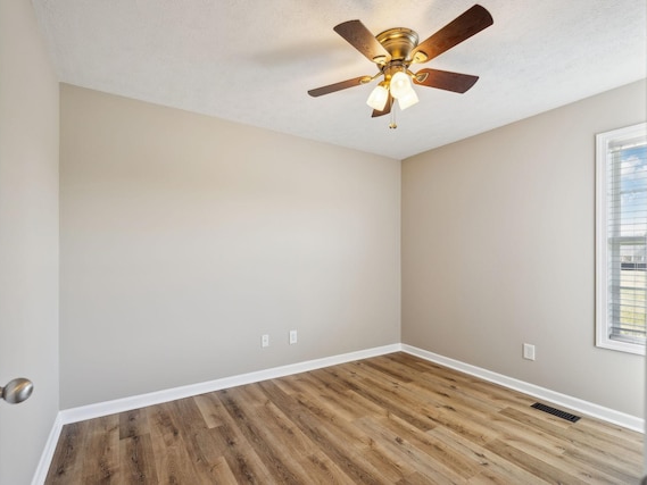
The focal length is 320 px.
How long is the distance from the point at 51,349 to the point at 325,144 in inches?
117

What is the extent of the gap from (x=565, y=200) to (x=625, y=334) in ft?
3.55

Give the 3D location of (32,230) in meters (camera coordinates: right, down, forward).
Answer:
(-1.47, -0.06, 1.57)

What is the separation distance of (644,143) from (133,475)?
4.06 m

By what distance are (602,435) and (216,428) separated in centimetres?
268

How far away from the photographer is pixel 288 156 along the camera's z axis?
3325 mm

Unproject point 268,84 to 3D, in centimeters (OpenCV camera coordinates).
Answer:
(-41, -117, 237)

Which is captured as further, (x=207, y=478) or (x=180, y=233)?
(x=180, y=233)

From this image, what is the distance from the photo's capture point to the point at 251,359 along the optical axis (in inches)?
121

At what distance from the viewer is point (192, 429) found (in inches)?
88.3

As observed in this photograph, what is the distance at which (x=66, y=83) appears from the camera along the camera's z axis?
7.43ft

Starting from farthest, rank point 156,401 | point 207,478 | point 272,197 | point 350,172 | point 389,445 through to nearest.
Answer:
point 350,172, point 272,197, point 156,401, point 389,445, point 207,478

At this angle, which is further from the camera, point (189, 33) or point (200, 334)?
point (200, 334)

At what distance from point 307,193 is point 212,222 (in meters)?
1.08

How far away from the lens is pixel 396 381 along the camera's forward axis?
3.17 meters

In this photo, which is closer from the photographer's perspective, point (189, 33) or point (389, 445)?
point (189, 33)

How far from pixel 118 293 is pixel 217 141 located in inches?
60.3

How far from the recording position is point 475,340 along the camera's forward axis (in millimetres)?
3342

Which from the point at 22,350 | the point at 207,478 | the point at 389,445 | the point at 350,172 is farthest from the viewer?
the point at 350,172

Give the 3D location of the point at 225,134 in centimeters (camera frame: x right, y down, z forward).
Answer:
(-91, -100, 294)

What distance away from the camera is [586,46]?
1.96 meters

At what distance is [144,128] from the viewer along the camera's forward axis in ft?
8.42

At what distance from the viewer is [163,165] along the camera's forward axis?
264 cm
